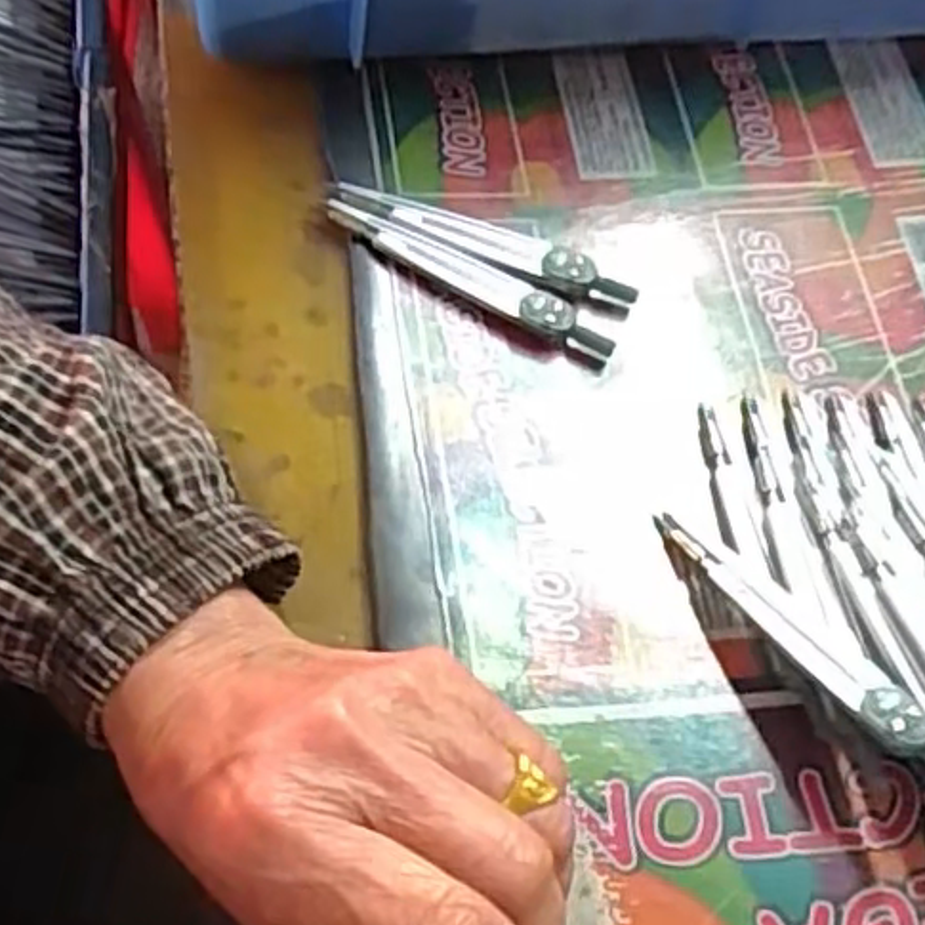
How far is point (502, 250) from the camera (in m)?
0.374
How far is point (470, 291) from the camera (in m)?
0.367
